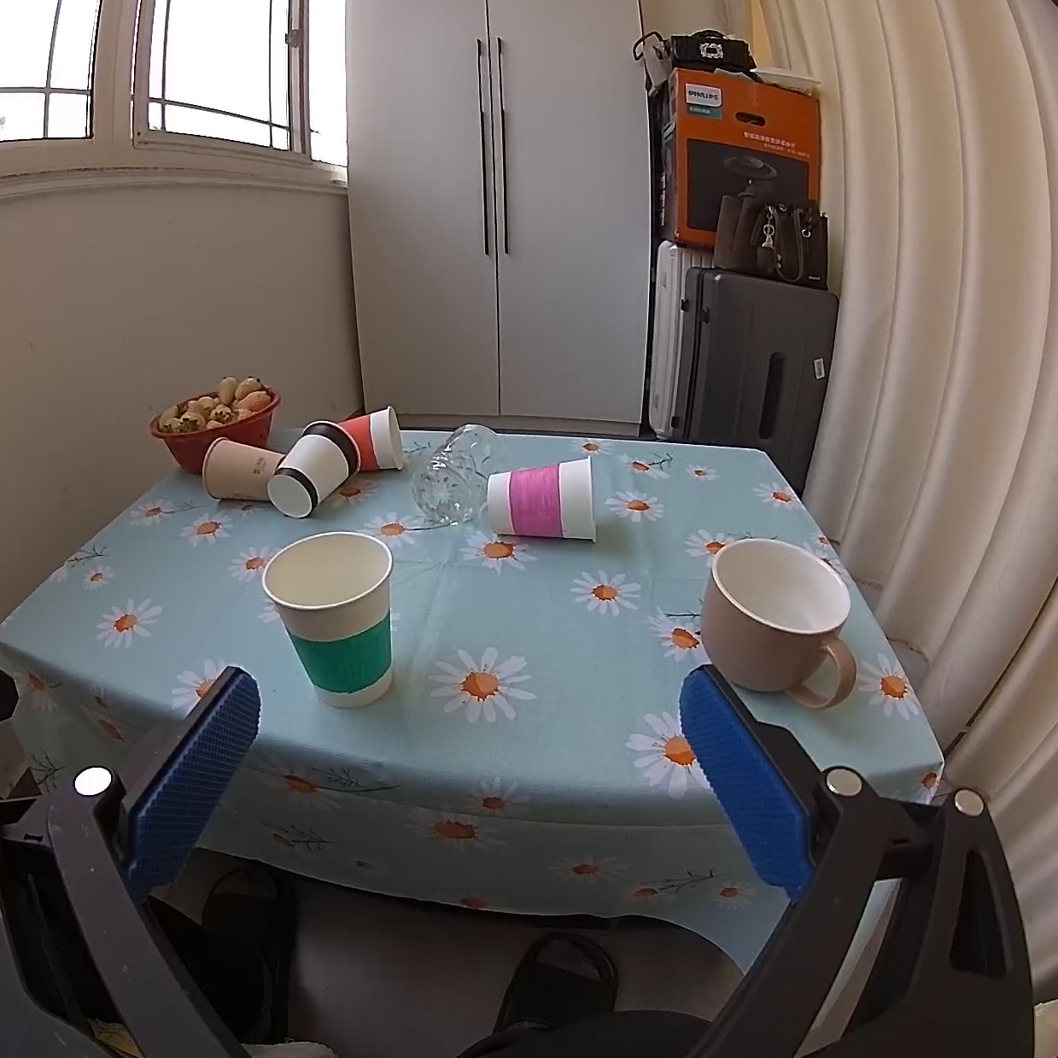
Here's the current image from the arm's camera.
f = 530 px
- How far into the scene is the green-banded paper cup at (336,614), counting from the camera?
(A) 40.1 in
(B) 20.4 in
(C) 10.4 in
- C
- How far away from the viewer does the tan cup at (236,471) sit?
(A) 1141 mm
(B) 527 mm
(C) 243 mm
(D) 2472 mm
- B
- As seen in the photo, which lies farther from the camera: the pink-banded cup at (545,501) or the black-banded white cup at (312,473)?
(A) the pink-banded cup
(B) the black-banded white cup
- B
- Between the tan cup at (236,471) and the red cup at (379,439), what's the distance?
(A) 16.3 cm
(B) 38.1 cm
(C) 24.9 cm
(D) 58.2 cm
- A
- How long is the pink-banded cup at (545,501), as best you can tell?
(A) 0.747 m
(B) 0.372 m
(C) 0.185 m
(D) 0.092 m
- D
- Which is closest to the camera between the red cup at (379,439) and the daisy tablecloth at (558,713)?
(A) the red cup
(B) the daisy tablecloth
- B
